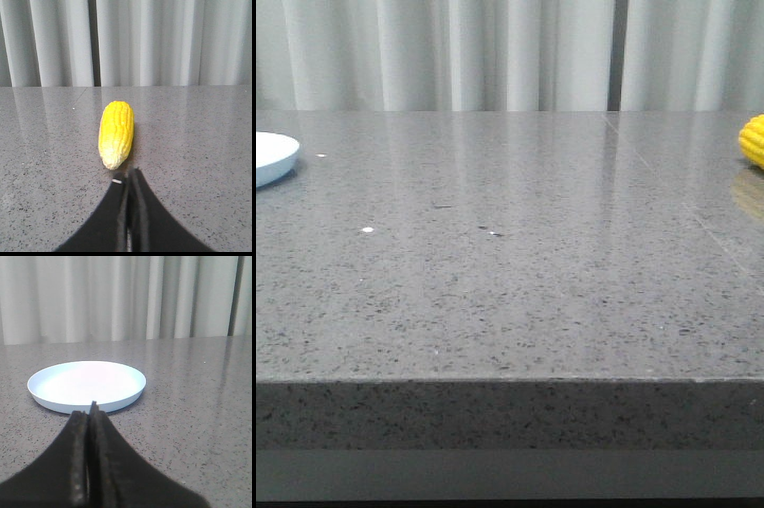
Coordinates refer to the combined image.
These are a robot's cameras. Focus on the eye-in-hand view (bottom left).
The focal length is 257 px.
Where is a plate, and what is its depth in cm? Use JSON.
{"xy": [87, 385], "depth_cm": 43.4}
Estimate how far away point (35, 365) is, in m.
0.556
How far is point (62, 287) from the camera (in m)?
0.708
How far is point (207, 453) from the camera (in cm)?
26.0
